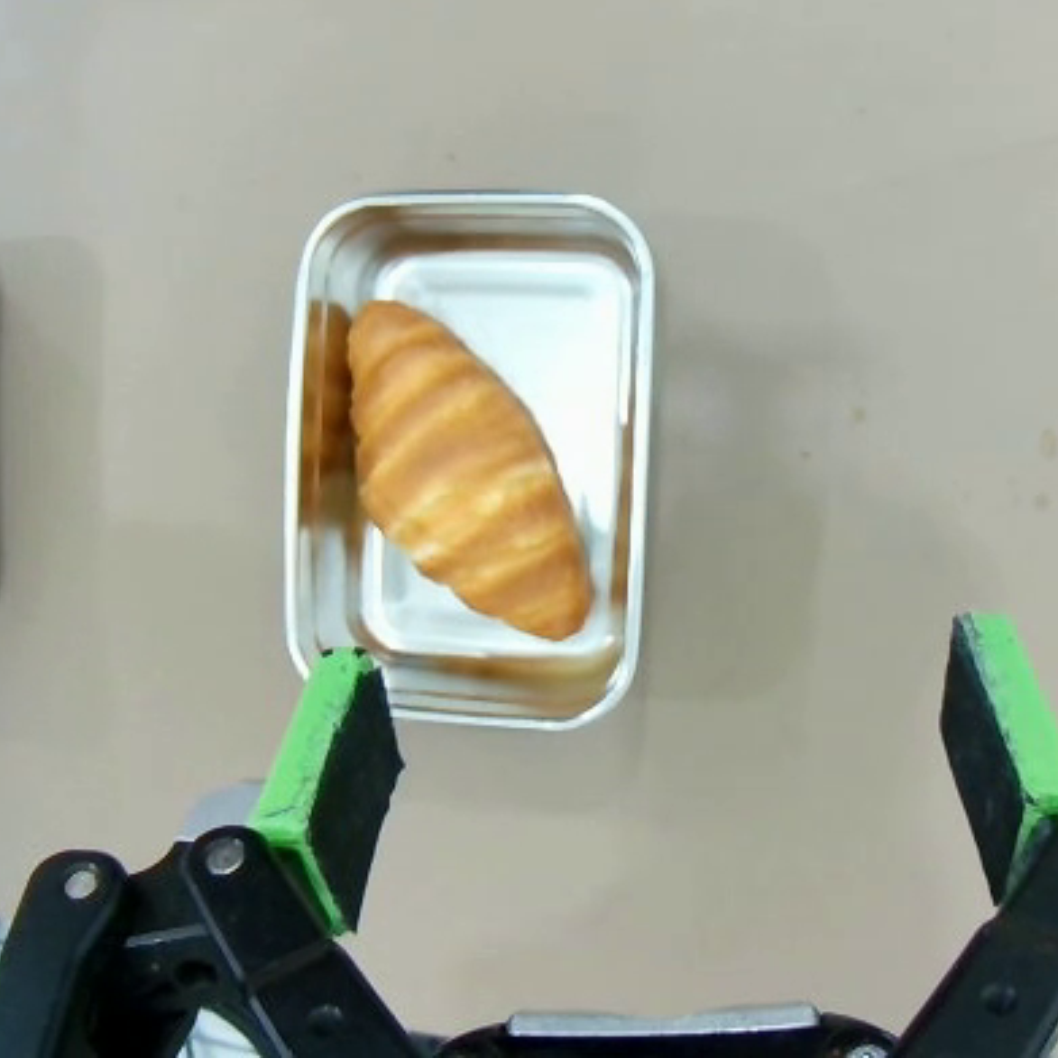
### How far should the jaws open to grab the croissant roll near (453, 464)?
6.8 cm

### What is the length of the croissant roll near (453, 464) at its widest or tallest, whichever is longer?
12.9 cm

